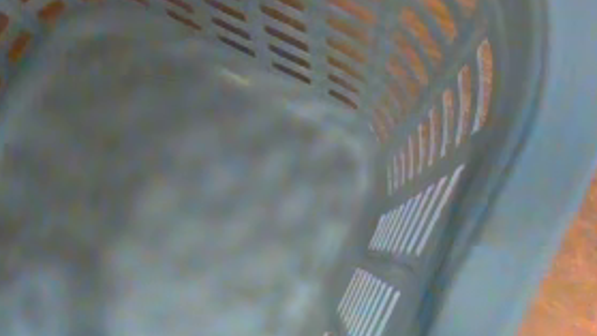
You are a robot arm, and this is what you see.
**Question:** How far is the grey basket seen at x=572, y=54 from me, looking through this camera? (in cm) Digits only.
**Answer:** 13.9

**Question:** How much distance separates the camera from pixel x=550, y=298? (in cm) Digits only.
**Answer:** 40.4

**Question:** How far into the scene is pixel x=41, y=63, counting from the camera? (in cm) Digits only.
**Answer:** 41.9

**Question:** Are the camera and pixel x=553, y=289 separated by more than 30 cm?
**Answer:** yes

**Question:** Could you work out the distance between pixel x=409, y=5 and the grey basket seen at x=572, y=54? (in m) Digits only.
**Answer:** 0.093

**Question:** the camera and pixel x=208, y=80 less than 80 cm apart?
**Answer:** yes

